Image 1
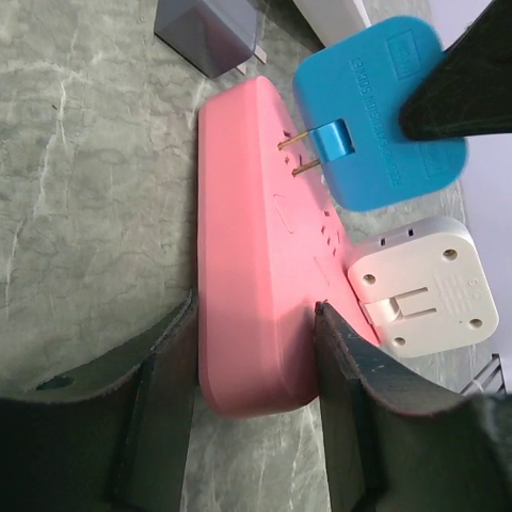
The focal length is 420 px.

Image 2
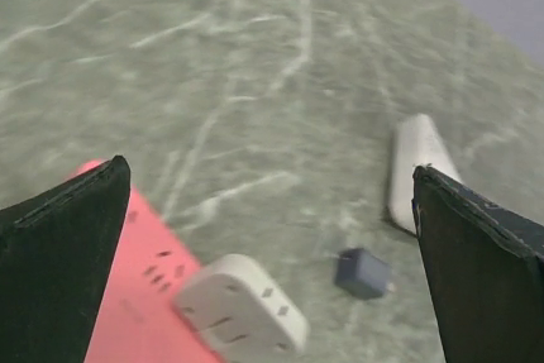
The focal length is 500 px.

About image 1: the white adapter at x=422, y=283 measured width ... 5.7 cm
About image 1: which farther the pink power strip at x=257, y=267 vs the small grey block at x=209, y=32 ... the small grey block
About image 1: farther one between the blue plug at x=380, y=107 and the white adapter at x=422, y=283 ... the white adapter
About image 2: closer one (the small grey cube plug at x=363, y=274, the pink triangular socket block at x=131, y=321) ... the pink triangular socket block
